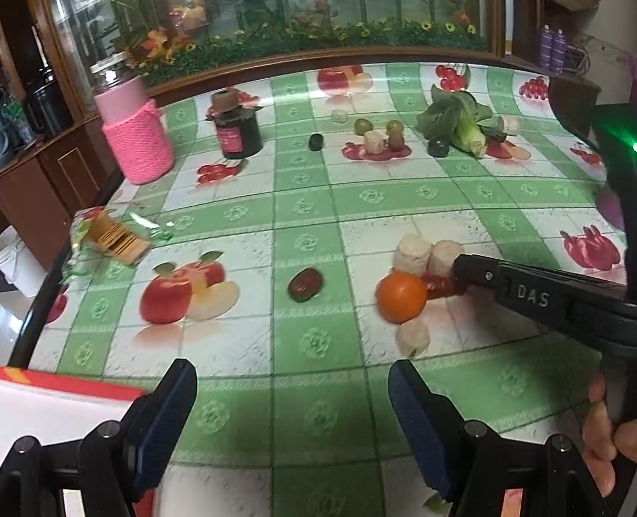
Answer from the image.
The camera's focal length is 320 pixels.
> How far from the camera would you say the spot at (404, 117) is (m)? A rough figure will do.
approx. 0.46 metres
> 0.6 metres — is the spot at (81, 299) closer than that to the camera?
yes
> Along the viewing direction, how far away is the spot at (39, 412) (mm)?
approx. 155 millimetres
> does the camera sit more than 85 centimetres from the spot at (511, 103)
no
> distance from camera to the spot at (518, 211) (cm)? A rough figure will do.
approx. 29 centimetres
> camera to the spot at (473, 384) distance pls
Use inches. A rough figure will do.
approx. 7 inches
